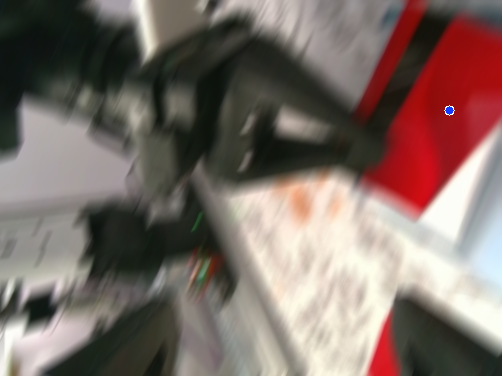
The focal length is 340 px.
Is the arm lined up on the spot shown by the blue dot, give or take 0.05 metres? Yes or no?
no

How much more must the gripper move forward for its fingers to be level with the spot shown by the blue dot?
0.069 metres

